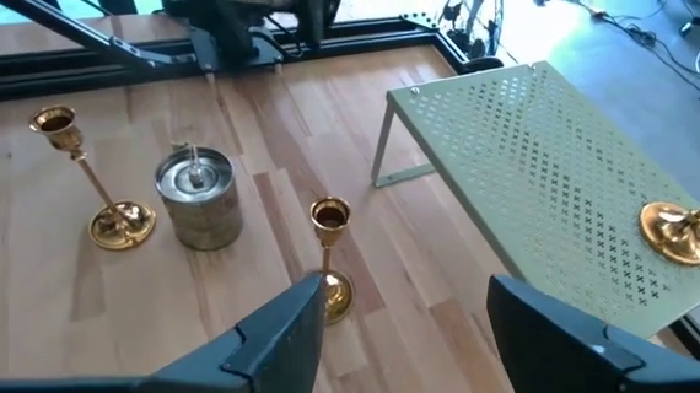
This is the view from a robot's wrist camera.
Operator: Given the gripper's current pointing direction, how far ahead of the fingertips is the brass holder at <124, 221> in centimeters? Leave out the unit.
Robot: 31.0
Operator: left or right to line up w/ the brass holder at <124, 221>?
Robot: left
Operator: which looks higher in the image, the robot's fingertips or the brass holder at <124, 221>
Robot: the brass holder at <124, 221>
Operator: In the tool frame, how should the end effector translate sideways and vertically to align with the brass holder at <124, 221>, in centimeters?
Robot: left by 28.9, then down by 9.8
